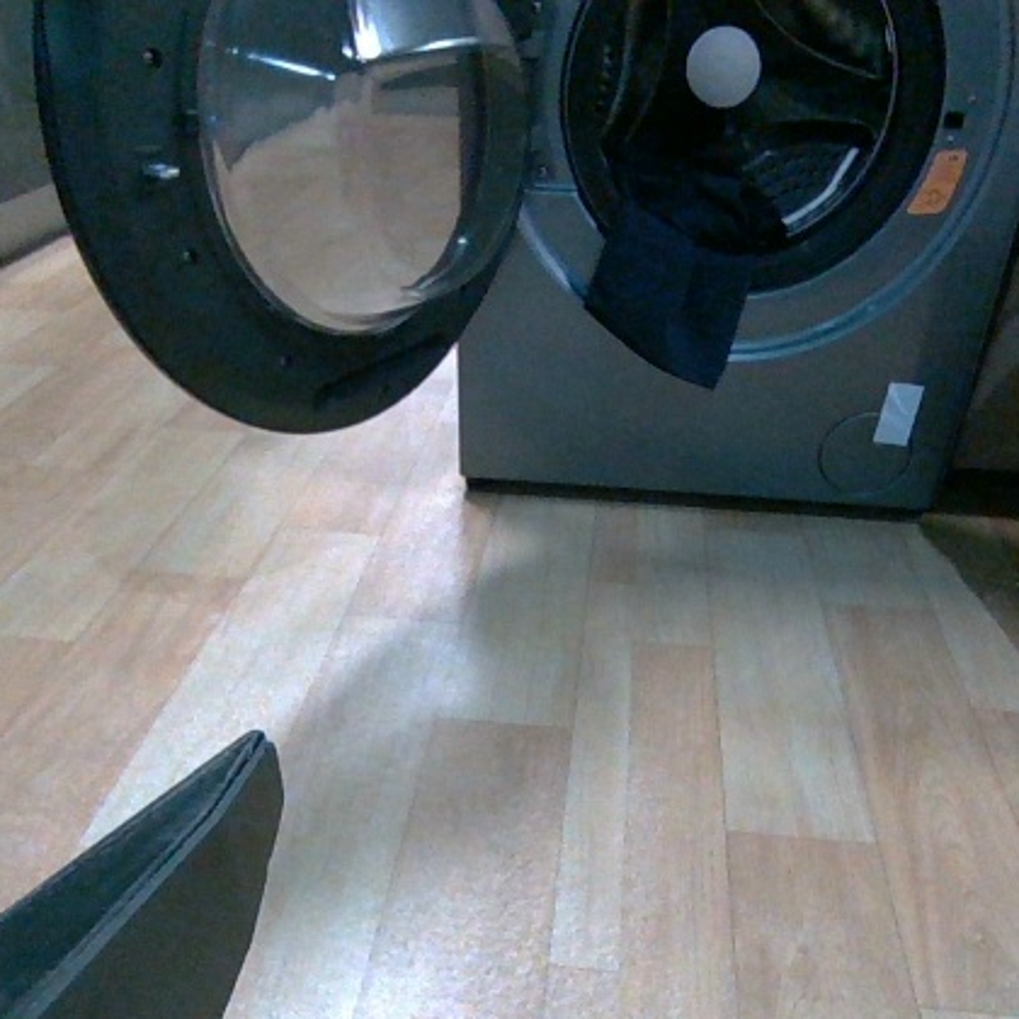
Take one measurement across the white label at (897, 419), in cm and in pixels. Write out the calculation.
Real span ~ 7.4 cm
Endpoints: (890, 444), (908, 384)
Span in pixels = sqrt((908 - 890)**2 + (444 - 384)**2) = 63 px
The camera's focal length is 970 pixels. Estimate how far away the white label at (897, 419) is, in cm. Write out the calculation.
Distance = focal length * real span / span in pixels = 970 * 7.4 / 63 = 113.9 cm
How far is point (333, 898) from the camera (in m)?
0.724
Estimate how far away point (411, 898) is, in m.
0.729
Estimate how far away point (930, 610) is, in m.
1.115
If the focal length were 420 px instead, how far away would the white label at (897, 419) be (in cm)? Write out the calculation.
Distance = focal length * real span / span in pixels = 420 * 7.4 / 63 = 49.3 cm
